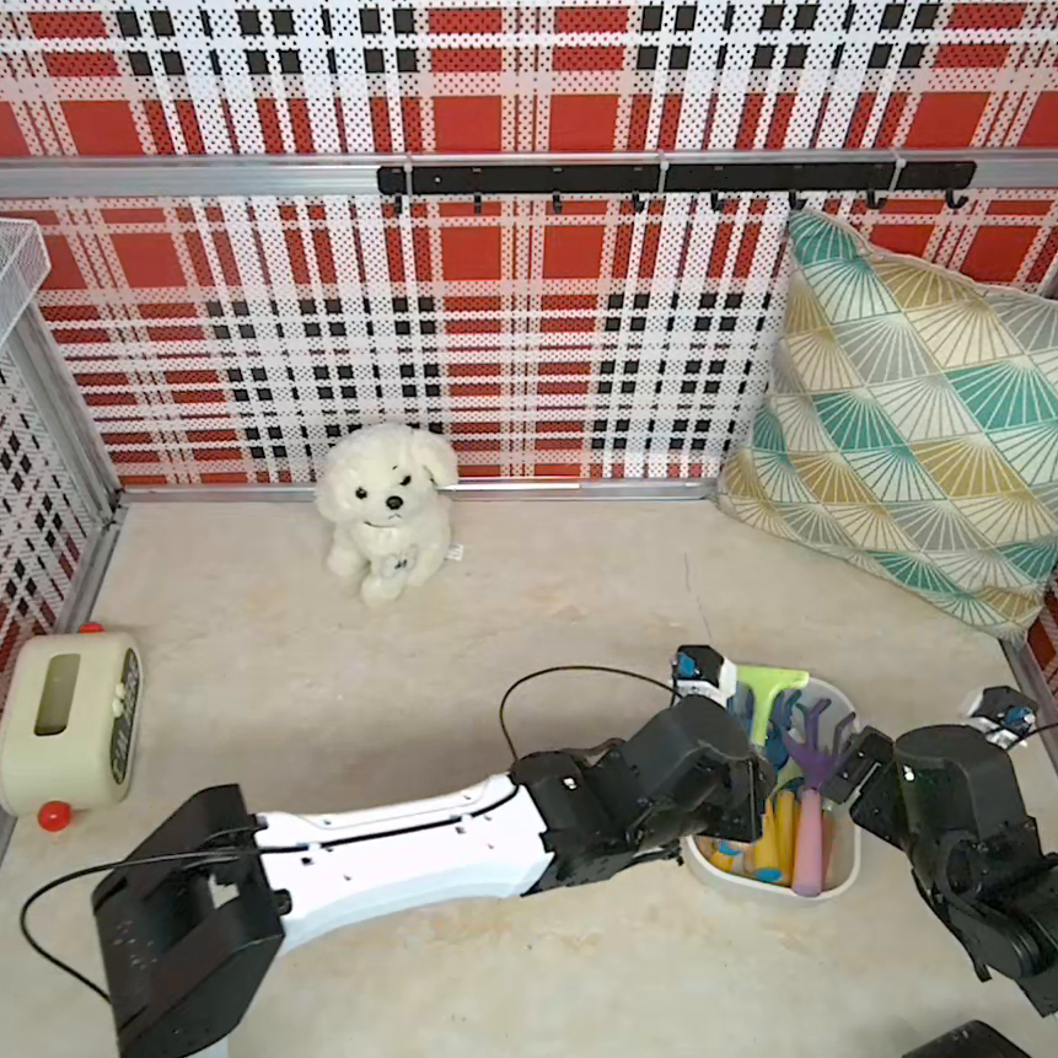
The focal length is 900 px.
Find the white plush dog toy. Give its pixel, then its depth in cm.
(382, 494), 99.5 cm
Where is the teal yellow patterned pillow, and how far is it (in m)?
(934, 425), 0.924 m
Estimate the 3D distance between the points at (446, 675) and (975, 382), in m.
0.643
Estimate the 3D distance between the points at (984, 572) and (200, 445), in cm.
99.7
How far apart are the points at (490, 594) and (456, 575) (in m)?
0.050
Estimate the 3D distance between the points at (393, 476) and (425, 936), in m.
0.475
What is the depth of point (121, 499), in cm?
127.2
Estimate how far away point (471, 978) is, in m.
0.836
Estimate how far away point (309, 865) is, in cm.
47.2
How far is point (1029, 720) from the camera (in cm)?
63.6
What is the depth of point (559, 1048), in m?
0.812
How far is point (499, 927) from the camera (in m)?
0.871
